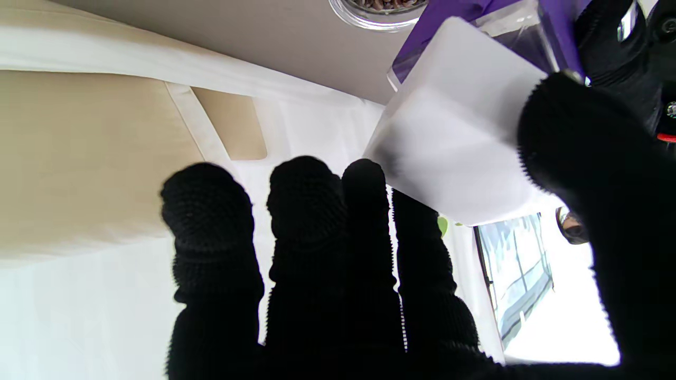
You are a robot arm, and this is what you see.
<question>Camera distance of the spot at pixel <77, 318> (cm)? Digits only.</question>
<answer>28.2</answer>
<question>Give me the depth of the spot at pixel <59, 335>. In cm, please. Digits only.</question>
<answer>27.3</answer>
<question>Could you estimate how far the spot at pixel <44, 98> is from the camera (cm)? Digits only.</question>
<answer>30.0</answer>
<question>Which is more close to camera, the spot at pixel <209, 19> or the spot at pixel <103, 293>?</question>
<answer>spot at pixel <103, 293></answer>
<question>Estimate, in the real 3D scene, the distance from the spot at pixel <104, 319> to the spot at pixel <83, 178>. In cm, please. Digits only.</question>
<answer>15.0</answer>
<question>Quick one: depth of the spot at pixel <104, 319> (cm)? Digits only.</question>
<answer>29.6</answer>
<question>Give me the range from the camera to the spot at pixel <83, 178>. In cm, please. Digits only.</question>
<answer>30.5</answer>
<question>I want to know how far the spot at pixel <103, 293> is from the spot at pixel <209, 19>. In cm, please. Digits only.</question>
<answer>35.3</answer>
